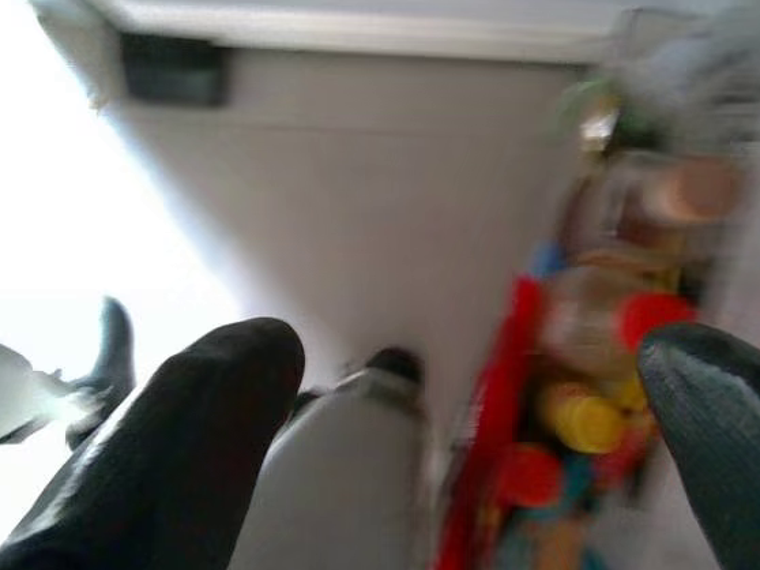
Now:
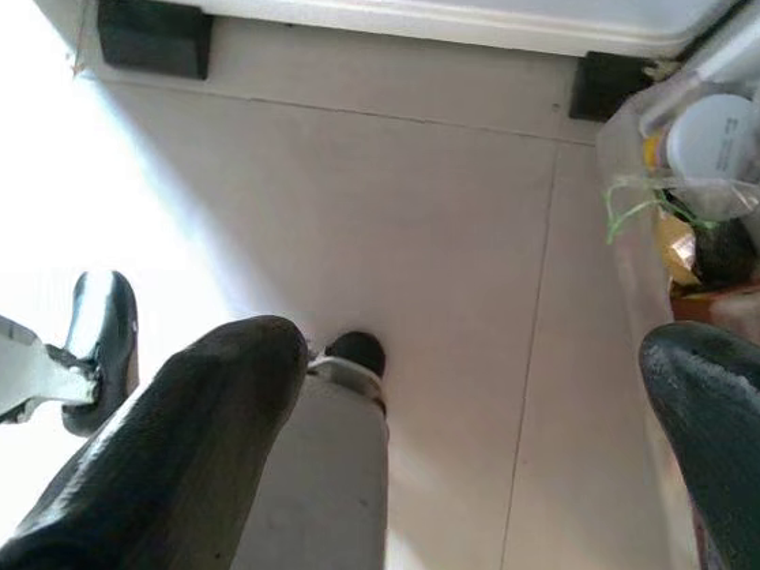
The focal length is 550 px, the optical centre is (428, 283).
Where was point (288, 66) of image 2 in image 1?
[304, 91]
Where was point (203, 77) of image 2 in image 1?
[222, 106]
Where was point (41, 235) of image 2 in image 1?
[66, 273]
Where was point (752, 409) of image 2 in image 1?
on the gripper
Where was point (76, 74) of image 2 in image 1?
[98, 110]
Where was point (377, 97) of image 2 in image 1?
[395, 117]
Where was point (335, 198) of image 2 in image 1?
[360, 217]
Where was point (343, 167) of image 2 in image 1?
[366, 186]
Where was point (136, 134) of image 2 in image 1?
[157, 166]
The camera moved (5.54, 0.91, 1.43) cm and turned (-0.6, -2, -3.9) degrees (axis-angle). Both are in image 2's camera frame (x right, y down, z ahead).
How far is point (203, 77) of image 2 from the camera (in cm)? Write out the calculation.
Match in image 1: (222, 106)
Lens distortion: small
With the camera's turn undone = (222, 106) rotated by (0.6, 2, 3.9) degrees = (255, 89)
Parallax in x = 255 − 203 = 52 px
Pixels from centre = 255 − 428 = -173 px
Depth = (focal length × move right − pixels from centre × move ahead) ÷ parallax = (550 × 5.54 − (-173) × 1.43) ÷ 52 = (3047 − (-247.39)) ÷ 52 = 3294.39 ÷ 52 = 63.4 cm
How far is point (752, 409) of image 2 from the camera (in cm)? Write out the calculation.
Match in image 1: it moves with the camera, so can't triangulate
Estimated depth ≈ 7.0 cm
